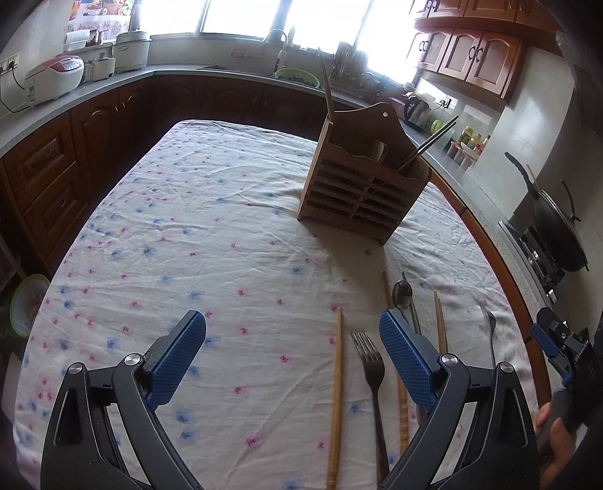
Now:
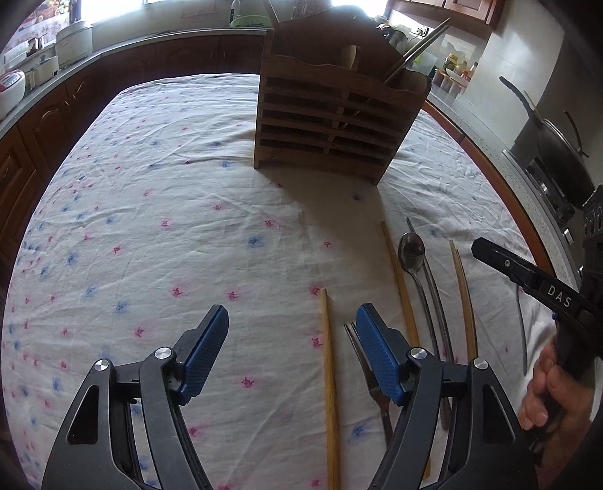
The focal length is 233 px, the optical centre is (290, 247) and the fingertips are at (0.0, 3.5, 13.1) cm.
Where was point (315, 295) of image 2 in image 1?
[333, 311]
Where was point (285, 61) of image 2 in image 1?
[335, 149]
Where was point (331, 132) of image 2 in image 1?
[356, 203]
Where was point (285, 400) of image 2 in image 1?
[307, 375]
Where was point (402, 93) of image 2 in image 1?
[410, 180]
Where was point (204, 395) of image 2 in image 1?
[252, 364]
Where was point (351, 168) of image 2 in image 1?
[366, 231]
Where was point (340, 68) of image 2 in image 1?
[371, 160]
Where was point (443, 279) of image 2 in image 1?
[425, 318]
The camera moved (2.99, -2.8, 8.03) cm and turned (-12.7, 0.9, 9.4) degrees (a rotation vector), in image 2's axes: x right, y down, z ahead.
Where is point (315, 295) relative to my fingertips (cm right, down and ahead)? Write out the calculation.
Same point in image 1: (333, 311)
Lens distortion: small
With the camera's turn undone = (333, 311) rotated by (12.7, -0.9, -9.4) degrees = (333, 251)
Disparity in y = 251 - 295 = -44 px
Pixels from centre = 251 - 247 = 4 px
Depth = (focal length · move down - pixels from centre · move ahead) / disparity = (233 · (-2.8) - 4 · 8.03) / (-44) = (-652.4 - 32.12) / (-44) = -684.52 / (-44) = 15.6 cm
Right of the camera = (x - centre x) · depth / focal length = (315 - 290) · 15.6 / 233 = 1.7 cm
Down from the camera = (y - centre y) · depth / focal length = (295 - 247) · 15.6 / 233 = 3.2 cm
Offset = (right, down, depth) - fingertips = (1.7, 3.2, 15.6) - (0.0, 3.5, 13.1) = (1.7, -0.3, 2.5) cm
Between the fingers? no
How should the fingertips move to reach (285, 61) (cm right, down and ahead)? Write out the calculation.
Same point in image 1: (335, 149)
Lens distortion: too large to triangulate
Depth by eye ≈ 13.4 cm
Right of the camera ≈ -0.4 cm
Down from the camera ≈ -14.0 cm
Offset = (right, down, depth) - fingertips = (-0.4, -14.0, 13.4) - (0.0, 3.5, 13.1) = (-0.4, -17.5, 0.3) cm
Between the fingers? no
